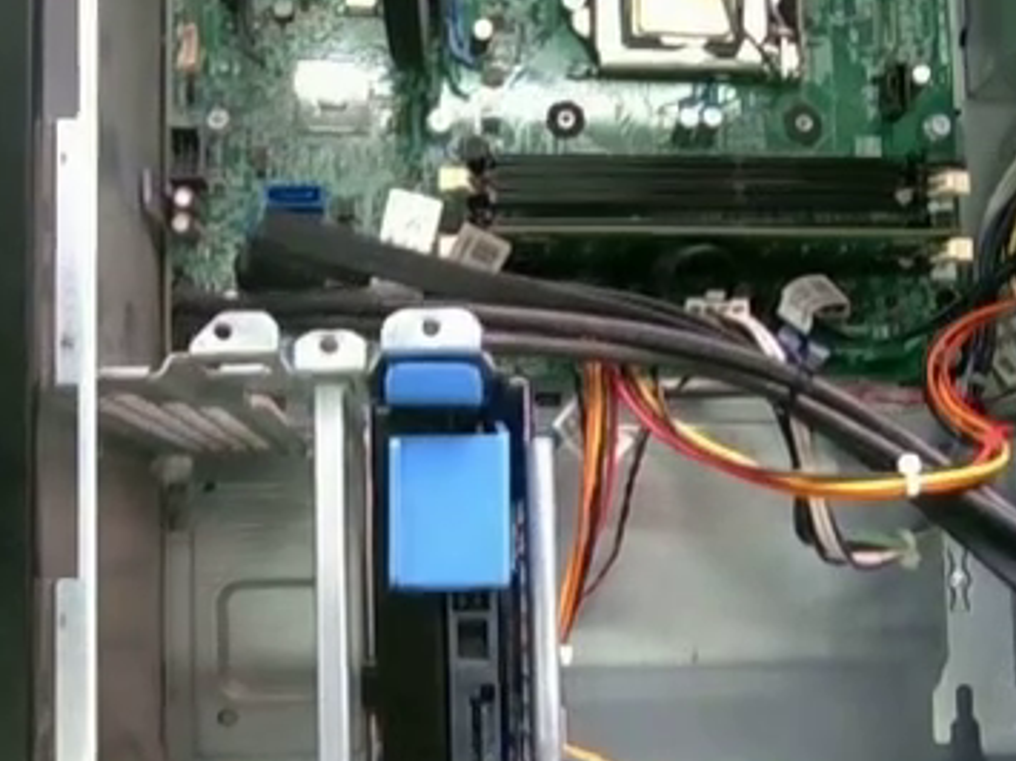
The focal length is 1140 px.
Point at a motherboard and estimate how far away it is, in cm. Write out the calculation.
Position in the image: (625, 35)
Edges: (173, 62), (954, 62)
Apparent size = 954 - 173 = 781 px
Real size: about 24.3 cm
Distance from the camera = focal length * real size / apparent size = 1140 * 24.3 / 781 = 35.5 cm
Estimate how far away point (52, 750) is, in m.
0.18
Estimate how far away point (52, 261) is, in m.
0.18
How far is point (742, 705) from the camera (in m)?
0.36
